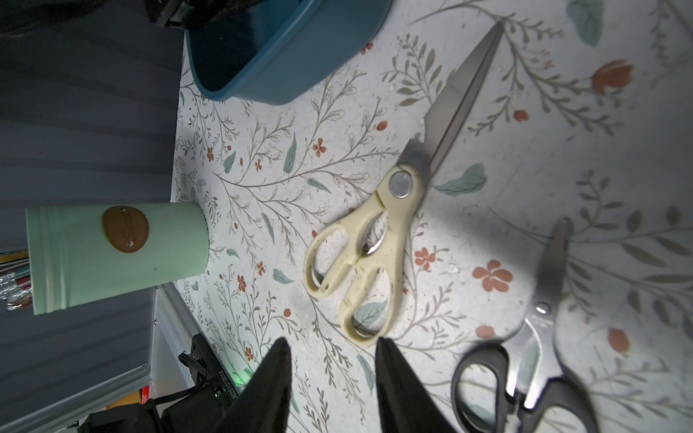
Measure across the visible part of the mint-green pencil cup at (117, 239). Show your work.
Physical size ≈ 9.4 cm
Edge pixels: (115, 206), (122, 293)
Size in the image = √((122 - 115)² + (293 - 206)²) = 87 px
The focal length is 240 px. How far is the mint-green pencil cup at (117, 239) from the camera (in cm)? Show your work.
Distance from the camera = focal length · physical size / size in the image = 240 · 9.4 / 87 = 25.9 cm
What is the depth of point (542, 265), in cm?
11.6
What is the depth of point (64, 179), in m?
0.353
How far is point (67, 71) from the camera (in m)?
0.317
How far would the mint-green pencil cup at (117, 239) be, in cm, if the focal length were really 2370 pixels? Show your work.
Distance from the camera = focal length · physical size / size in the image = 2370 · 9.4 / 87 = 256.1 cm
